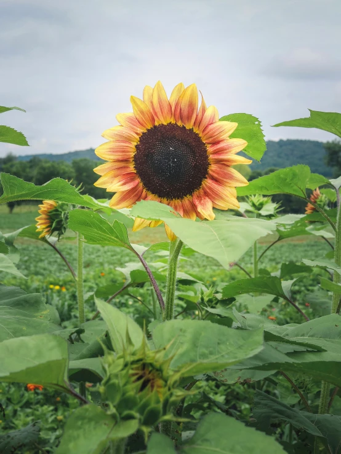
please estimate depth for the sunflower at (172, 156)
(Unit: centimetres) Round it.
70 cm
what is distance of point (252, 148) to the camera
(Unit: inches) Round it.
29 in
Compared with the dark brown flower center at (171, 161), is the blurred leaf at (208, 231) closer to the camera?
Yes
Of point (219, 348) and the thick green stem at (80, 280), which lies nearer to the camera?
Point (219, 348)
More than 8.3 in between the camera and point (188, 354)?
Yes
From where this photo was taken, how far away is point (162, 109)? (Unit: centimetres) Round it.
69 cm
